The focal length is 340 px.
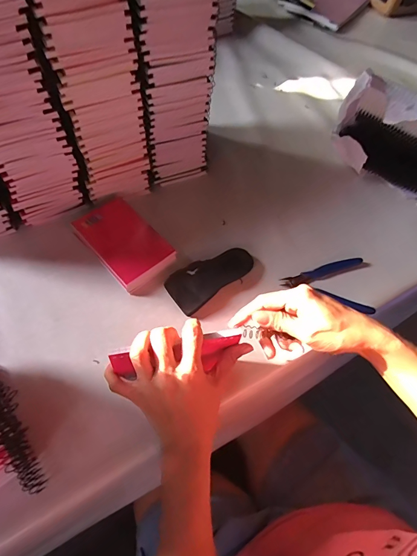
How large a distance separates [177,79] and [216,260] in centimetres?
23.0

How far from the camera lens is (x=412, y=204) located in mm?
547

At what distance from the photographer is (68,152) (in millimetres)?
423

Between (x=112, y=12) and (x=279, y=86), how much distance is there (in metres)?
0.46

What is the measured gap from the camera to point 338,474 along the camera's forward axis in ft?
1.53

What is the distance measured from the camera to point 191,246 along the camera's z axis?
484 millimetres

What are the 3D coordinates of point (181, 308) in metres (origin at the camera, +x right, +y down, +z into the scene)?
(-0.034, 0.039, 0.429)

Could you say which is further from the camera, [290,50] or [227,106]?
[290,50]

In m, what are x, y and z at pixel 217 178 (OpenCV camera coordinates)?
(0.014, -0.161, 0.546)

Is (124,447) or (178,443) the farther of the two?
(124,447)

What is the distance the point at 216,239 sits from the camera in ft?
1.62

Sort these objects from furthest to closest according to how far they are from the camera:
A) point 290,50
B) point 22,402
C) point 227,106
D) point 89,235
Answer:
1. point 290,50
2. point 227,106
3. point 89,235
4. point 22,402

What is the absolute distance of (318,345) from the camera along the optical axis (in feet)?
1.04

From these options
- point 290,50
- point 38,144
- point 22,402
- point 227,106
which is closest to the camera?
point 22,402

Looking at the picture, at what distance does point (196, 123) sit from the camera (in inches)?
18.92

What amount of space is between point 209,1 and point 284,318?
342mm

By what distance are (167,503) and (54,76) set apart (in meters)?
0.43

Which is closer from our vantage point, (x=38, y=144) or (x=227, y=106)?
(x=38, y=144)

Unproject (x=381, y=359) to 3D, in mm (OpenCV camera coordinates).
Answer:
(169, 80, 330)

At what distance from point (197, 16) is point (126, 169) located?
20.2 centimetres

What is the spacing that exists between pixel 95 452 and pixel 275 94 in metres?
0.69

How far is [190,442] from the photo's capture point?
0.31 meters

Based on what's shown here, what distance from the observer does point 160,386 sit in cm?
31.0
